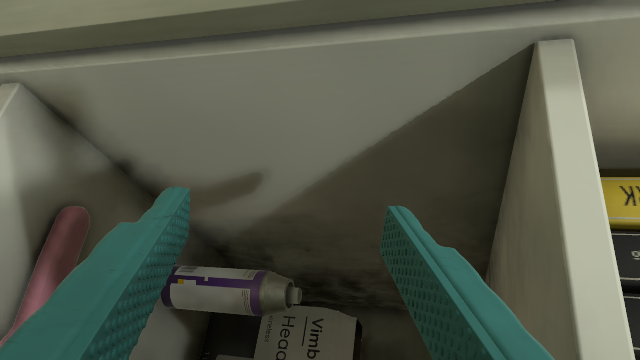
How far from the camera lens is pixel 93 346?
95mm

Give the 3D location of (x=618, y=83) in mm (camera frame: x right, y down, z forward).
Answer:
(165, -53, 245)

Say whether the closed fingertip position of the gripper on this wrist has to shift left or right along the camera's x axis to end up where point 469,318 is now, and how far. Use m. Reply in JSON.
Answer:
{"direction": "right", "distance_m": 0.055}

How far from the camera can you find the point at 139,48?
0.953 ft

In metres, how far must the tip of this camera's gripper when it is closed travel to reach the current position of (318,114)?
0.120

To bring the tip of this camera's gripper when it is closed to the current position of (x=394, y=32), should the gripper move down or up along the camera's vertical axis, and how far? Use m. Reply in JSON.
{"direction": "up", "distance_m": 0.099}

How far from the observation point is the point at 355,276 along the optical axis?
0.608 m

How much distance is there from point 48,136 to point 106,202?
82 mm

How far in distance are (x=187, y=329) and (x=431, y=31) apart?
1.468 feet

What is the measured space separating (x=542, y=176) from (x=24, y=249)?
34.7 cm

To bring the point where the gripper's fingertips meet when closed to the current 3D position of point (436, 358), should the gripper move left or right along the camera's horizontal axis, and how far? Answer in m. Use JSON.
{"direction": "right", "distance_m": 0.050}

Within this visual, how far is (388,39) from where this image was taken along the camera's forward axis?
24.1 cm

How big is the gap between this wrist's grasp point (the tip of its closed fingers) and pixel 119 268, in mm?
94

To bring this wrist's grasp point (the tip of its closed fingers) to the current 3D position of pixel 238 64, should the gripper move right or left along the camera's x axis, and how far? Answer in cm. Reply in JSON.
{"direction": "left", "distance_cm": 3.6}

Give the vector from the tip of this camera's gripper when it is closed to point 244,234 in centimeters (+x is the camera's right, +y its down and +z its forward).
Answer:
(-7.5, 4.6, 32.2)

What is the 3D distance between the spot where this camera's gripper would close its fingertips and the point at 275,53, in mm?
110

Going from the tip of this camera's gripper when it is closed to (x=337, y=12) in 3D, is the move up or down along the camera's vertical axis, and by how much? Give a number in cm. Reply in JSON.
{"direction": "up", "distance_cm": 11.1}

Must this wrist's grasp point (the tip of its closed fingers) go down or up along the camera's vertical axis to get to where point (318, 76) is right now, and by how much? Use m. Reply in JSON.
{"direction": "up", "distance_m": 0.083}

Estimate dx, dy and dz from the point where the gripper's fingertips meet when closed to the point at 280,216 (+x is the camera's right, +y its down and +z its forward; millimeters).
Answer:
(-27, 19, 261)

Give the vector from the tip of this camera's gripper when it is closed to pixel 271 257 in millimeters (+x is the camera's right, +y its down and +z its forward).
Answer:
(-50, 84, 382)
